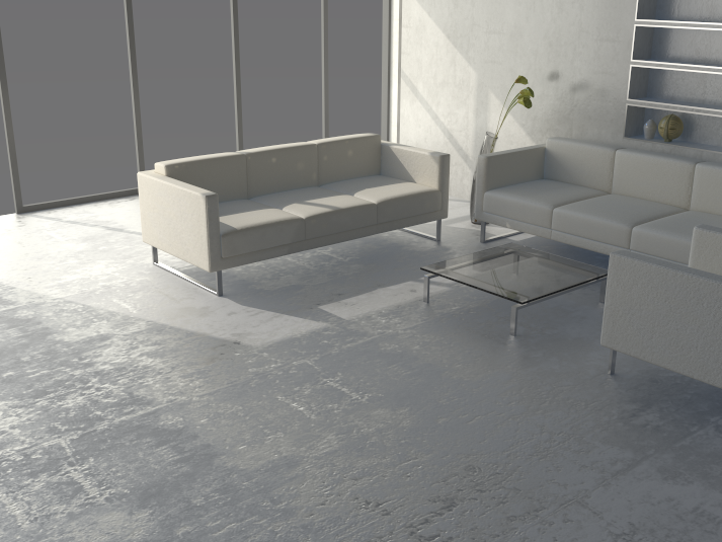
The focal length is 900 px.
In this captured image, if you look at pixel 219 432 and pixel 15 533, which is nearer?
pixel 15 533

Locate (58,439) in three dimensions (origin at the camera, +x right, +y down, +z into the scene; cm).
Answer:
(-119, 66, 351)

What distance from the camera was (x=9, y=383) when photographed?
3.98 m

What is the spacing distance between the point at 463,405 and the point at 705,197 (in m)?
2.52

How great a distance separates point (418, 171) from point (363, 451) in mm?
3067

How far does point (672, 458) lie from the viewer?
3.39 metres

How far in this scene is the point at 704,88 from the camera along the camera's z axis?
227 inches

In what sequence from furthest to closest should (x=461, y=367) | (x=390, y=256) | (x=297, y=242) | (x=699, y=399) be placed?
1. (x=390, y=256)
2. (x=297, y=242)
3. (x=461, y=367)
4. (x=699, y=399)

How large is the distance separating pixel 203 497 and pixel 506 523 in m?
1.05

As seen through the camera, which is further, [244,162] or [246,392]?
[244,162]

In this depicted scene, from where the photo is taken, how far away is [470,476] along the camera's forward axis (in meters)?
3.25

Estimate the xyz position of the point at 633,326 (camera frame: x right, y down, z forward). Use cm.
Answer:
(117, 24, 387)

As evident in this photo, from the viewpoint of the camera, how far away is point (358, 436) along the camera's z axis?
354 cm

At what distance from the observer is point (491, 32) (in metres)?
6.75

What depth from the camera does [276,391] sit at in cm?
392

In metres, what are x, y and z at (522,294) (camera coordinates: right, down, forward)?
(0.82, 0.12, 4.57)

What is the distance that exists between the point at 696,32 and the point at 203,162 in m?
3.21

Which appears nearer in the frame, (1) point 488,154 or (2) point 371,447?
(2) point 371,447

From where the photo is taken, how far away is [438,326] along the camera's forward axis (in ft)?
15.3

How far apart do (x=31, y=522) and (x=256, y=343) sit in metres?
1.64

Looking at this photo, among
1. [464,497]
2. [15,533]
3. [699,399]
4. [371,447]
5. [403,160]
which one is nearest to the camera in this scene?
[15,533]

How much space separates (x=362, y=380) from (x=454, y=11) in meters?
3.93

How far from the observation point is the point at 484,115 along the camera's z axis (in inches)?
274
